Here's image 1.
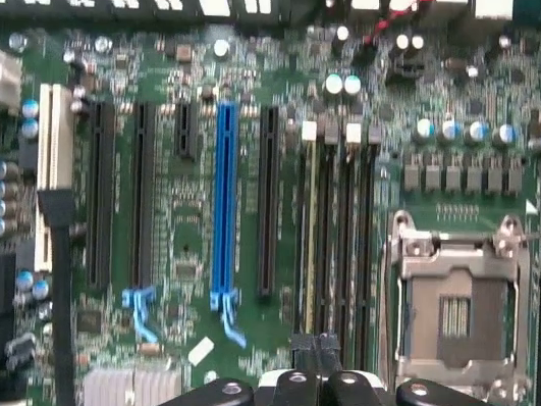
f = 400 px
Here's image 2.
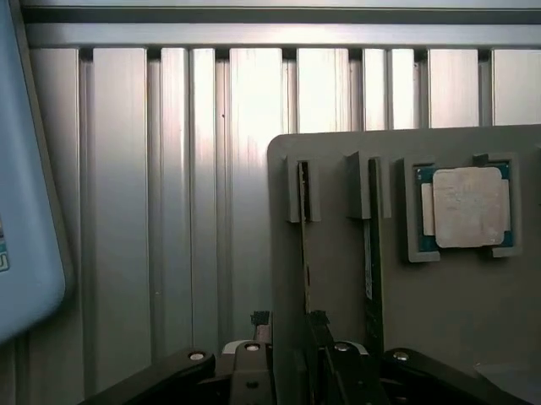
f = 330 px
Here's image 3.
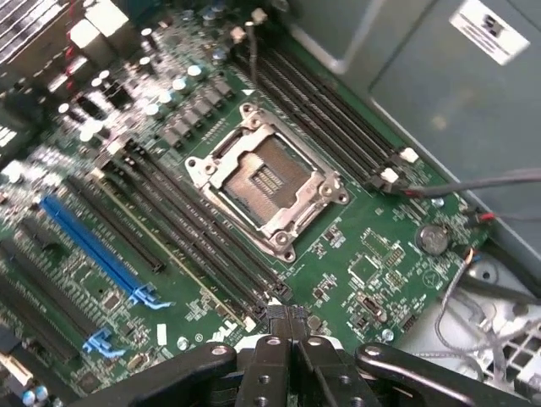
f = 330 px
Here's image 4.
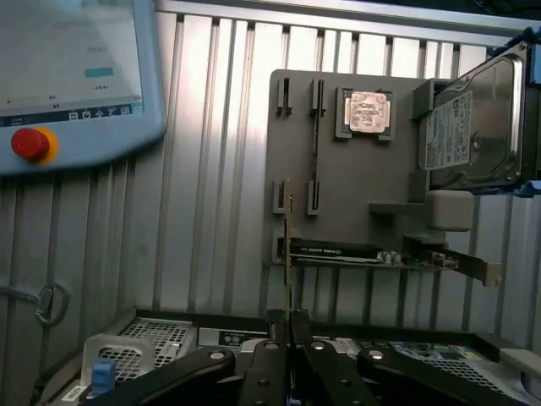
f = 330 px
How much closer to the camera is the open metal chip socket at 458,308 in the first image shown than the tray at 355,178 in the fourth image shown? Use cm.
17.5 centimetres

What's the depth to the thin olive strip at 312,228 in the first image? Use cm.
19.8 centimetres

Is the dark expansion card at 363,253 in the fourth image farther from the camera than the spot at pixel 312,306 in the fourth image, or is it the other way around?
the spot at pixel 312,306 in the fourth image

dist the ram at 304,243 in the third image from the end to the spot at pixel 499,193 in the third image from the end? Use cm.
11.0 centimetres

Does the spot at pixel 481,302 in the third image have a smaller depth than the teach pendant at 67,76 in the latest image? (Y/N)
Y

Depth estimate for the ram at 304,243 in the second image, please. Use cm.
17.8 centimetres

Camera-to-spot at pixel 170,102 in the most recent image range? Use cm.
36.9 centimetres

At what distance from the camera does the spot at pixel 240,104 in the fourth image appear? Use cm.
37.3 centimetres

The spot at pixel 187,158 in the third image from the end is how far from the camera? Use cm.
19.7 centimetres

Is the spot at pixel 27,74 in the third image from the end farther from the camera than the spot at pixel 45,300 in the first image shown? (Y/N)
N

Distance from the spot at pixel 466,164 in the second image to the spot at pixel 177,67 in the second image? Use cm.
18.0 centimetres

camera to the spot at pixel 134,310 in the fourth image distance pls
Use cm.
36.0 centimetres

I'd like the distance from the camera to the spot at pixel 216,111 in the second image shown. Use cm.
19.9 centimetres

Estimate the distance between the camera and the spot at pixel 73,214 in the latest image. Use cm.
36.5 centimetres

